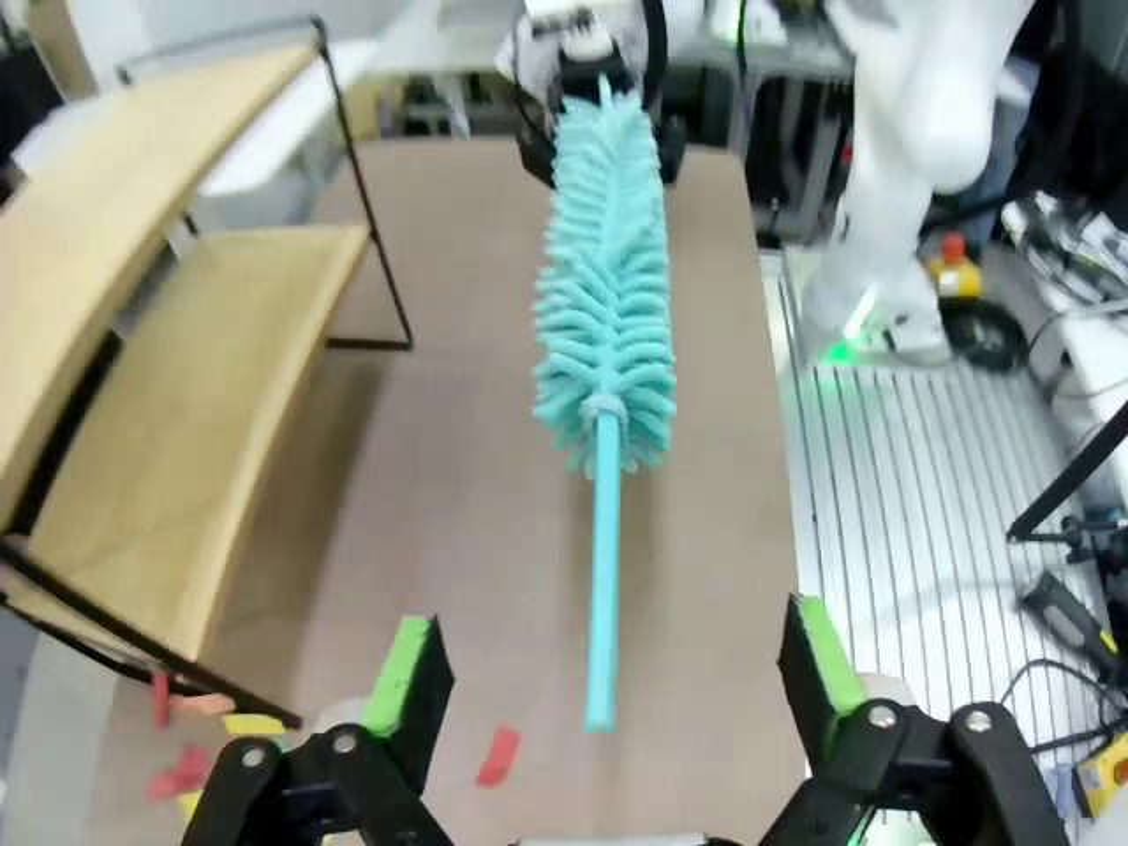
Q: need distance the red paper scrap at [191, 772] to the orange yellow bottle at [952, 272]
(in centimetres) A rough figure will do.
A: 114 cm
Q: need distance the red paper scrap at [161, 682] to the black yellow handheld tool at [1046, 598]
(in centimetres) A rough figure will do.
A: 93 cm
